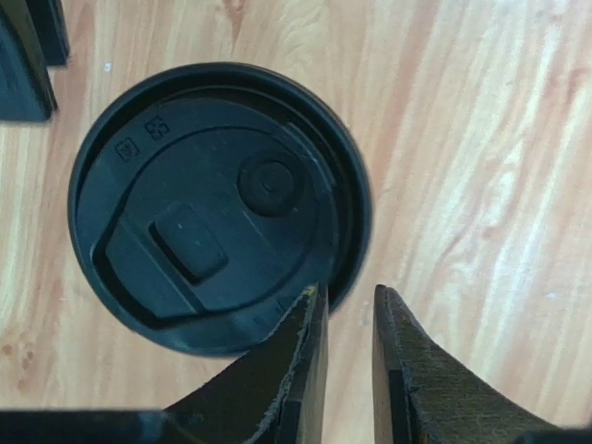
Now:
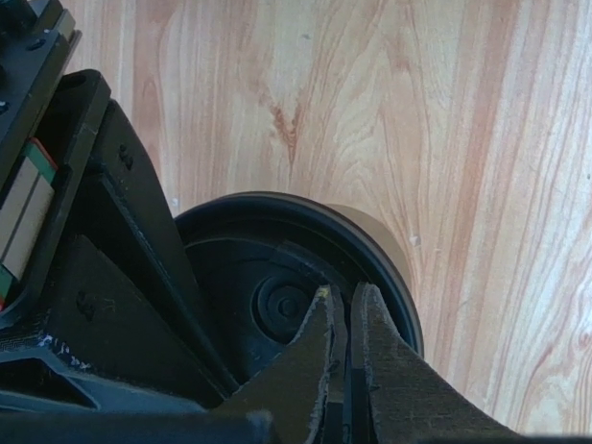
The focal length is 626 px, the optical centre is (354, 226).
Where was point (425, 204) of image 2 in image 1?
[360, 93]
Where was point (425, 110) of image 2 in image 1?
[370, 3]
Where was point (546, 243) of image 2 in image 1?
[465, 141]
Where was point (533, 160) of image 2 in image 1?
[463, 63]
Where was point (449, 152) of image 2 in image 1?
[388, 46]
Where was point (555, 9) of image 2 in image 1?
out of view
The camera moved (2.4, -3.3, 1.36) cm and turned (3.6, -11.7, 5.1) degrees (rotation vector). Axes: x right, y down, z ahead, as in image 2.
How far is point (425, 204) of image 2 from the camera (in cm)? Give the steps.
In image 1: (360, 93)
Lens distortion: small
Without the rotation = (360, 93) rotated by (-3.6, 11.7, -5.1) degrees = (479, 126)
Shift in y = 126 - 204 = -78 px
Pixels from centre = 126 - 226 = -100 px
Depth = (focal length * move down - pixels from centre * move ahead) / shift = (626 * (-3.3) - (-100) * 1.36) / (-78) = (-2065.8 - (-136)) / (-78) = -1929.8 / (-78) = 24.7 cm
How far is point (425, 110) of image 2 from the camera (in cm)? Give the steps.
In image 1: (370, 3)
Lens distortion: small
Without the rotation = (370, 3) rotated by (-3.6, 11.7, -5.1) degrees = (480, 36)
Shift in y = 36 - 110 = -74 px
Pixels from centre = 36 - 226 = -190 px
Depth = (focal length * move down - pixels from centre * move ahead) / shift = (626 * (-3.3) - (-190) * 1.36) / (-74) = (-2065.8 - (-258.4)) / (-74) = -1807.4 / (-74) = 24.4 cm
